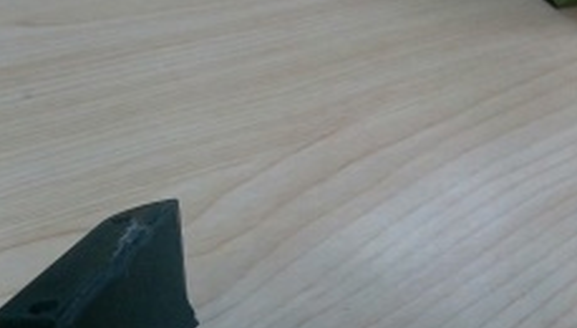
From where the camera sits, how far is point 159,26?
21.1 centimetres

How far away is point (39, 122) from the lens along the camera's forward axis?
178 millimetres

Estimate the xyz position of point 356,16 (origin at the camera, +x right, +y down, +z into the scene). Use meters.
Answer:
(0.027, -0.057, 0.218)

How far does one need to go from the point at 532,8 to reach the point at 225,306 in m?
0.18

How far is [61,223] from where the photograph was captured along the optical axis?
153 mm

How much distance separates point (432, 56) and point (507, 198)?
67 mm

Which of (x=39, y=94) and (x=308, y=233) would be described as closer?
(x=308, y=233)

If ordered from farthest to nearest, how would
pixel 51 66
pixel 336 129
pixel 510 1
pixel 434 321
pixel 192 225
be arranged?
pixel 510 1, pixel 51 66, pixel 336 129, pixel 192 225, pixel 434 321

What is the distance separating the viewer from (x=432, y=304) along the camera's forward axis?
0.13 meters

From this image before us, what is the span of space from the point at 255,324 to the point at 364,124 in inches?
3.01

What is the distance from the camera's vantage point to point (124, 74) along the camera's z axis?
19.4 centimetres

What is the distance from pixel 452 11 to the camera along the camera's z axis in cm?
22.1

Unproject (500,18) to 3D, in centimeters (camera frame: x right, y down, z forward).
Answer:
(8.6, -5.8, 21.8)

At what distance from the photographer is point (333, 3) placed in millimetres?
223

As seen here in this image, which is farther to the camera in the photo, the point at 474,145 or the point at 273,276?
the point at 474,145

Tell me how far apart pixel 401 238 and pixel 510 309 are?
34 mm

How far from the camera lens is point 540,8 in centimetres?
22.4

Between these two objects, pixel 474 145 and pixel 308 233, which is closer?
pixel 308 233

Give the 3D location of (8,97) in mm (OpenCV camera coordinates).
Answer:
(-88, -20, 186)

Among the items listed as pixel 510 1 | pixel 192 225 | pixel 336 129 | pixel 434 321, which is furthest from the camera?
pixel 510 1

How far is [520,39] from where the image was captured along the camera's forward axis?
8.27 inches

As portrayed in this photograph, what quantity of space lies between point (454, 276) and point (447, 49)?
0.10 m

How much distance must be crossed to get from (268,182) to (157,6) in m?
0.10
